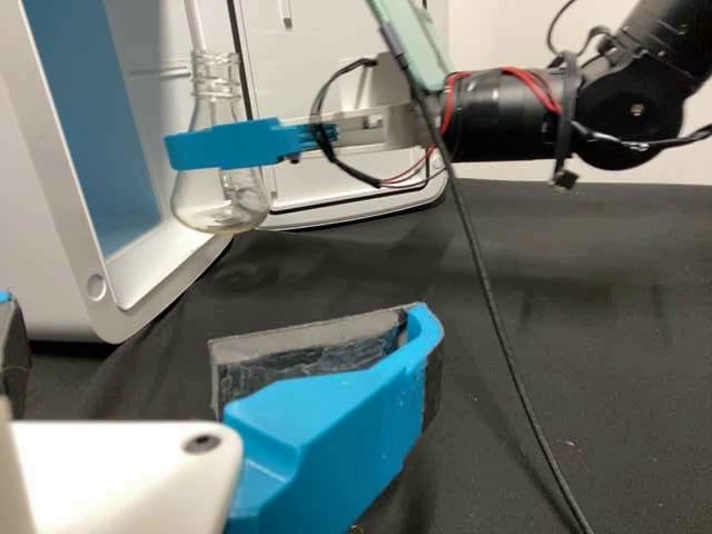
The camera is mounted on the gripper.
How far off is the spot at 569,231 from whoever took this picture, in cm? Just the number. 52.5
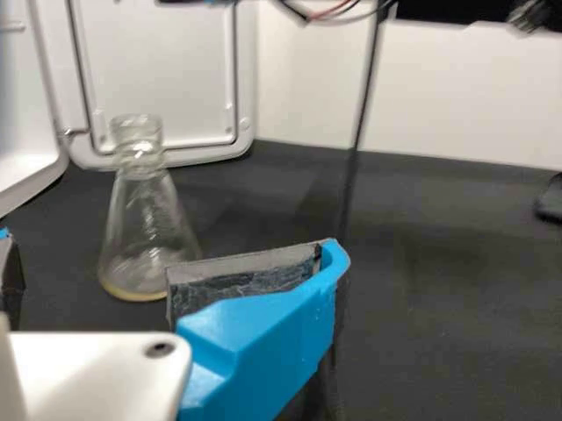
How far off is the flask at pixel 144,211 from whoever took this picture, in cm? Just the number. 29.2
